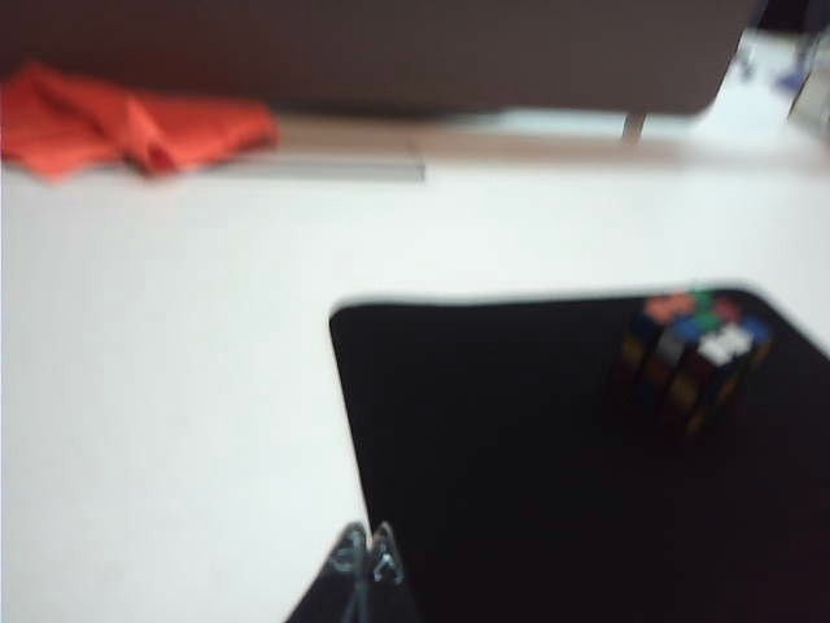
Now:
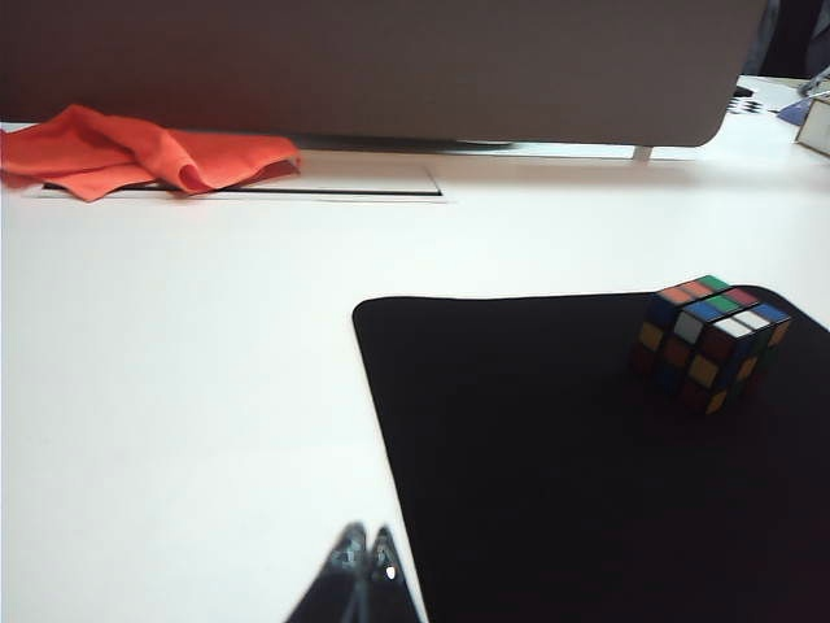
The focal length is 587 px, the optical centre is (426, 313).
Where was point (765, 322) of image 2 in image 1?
[746, 347]
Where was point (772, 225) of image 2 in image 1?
[761, 212]
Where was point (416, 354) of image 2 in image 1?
[393, 366]
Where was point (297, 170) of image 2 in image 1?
[273, 145]
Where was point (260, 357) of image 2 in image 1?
[230, 369]
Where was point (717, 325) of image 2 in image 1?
[699, 350]
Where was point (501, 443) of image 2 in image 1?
[475, 468]
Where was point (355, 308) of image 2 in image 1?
[333, 312]
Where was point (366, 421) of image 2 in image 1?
[339, 443]
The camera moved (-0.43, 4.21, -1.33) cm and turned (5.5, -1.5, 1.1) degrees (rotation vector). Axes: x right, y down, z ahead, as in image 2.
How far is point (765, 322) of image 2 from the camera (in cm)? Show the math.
Same point in image 1: (746, 347)
Lens distortion: small
Without the rotation = (746, 347) rotated by (-5.5, 1.5, -1.1) degrees = (771, 398)
Disparity in y = 398 − 322 = 76 px
Pixels from centre = 398 − 313 = 85 px
Depth = (focal length × move down − pixels from centre × move ahead) ÷ disparity = (587 × 4.21 − 85 × (-1.33)) ÷ 76 = (2471.27 − (-113.05)) ÷ 76 = 2584.32 ÷ 76 = 34.0 cm
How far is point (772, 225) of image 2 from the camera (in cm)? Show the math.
Same point in image 1: (761, 212)
Lens distortion: small
Without the rotation = (761, 212) rotated by (-5.5, 1.5, -1.1) degrees = (776, 262)
Disparity in y = 262 − 225 = 37 px
Pixels from centre = 262 − 313 = -51 px
Depth = (focal length × move down − pixels from centre × move ahead) ÷ disparity = (587 × 4.21 − (-51) × (-1.33)) ÷ 37 = (2471.27 − 67.83) ÷ 37 = 2403.44 ÷ 37 = 65.0 cm
